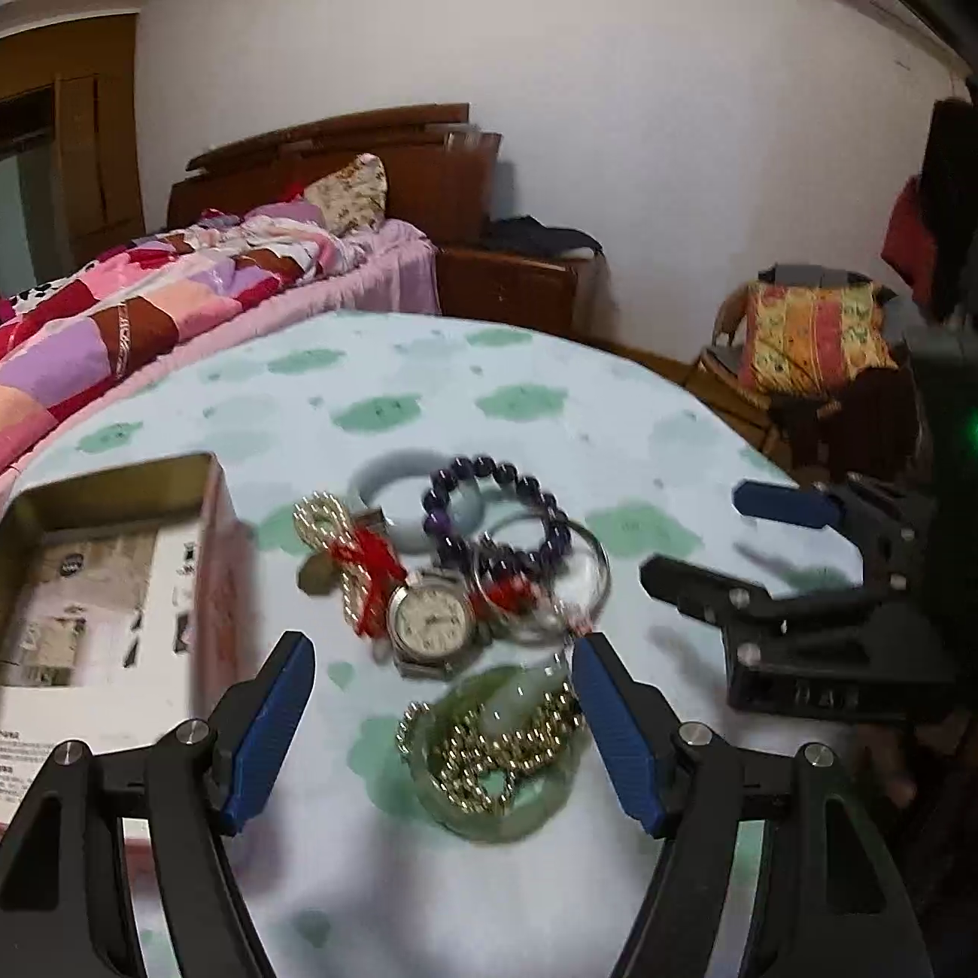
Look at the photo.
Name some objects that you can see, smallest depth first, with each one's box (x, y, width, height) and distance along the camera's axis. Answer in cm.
- green jade bangle: [399, 665, 187, 178], 13.5 cm
- silver bead necklace: [396, 682, 188, 134], 15.0 cm
- silver wristwatch: [386, 568, 95, 111], 18.4 cm
- silver bangle: [470, 512, 142, 131], 19.7 cm
- purple bead bracelet: [422, 455, 149, 125], 20.8 cm
- pale gray bangle: [347, 449, 138, 105], 24.4 cm
- wooden nightstand: [436, 246, 167, 93], 139.4 cm
- floral pillow: [302, 153, 85, 82], 142.5 cm

